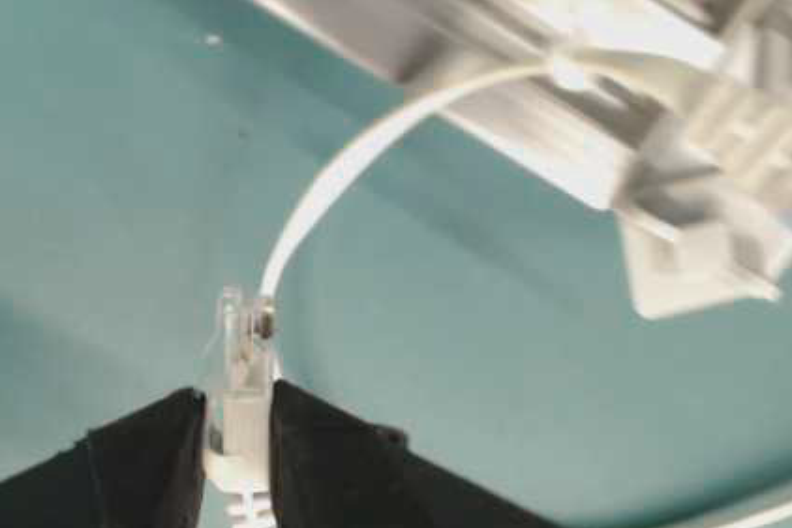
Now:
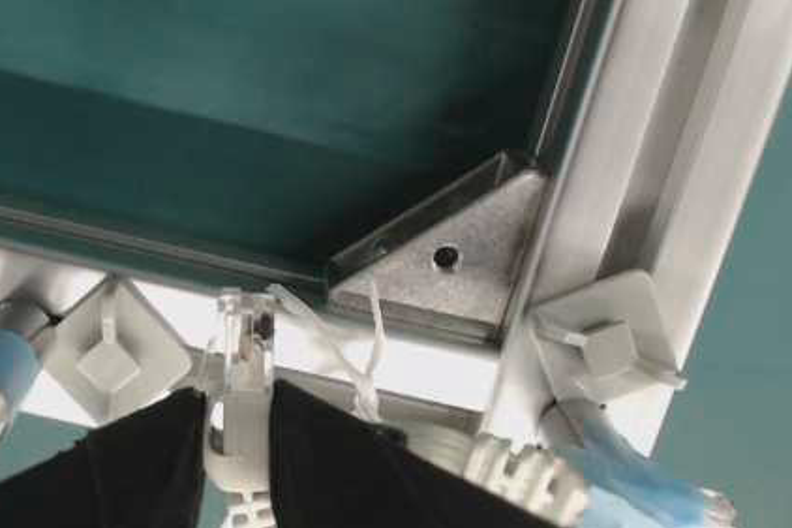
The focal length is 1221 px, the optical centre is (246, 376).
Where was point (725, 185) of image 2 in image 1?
out of view
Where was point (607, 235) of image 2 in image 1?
out of view
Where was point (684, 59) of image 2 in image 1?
out of view
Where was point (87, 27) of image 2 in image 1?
out of view
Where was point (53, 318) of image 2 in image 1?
out of view
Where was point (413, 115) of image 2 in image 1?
out of view
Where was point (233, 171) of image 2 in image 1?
out of view
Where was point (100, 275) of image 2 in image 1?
out of view
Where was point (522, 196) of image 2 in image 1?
out of view
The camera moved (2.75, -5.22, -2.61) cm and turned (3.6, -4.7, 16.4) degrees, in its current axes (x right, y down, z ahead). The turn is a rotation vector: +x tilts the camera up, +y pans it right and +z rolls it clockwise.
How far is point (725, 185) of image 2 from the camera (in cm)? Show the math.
Match in image 1: out of view, so can't triangulate
Estimated depth ≈ 19.4 cm
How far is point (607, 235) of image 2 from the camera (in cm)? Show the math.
Match in image 1: out of view, so can't triangulate
Estimated depth ≈ 19.7 cm
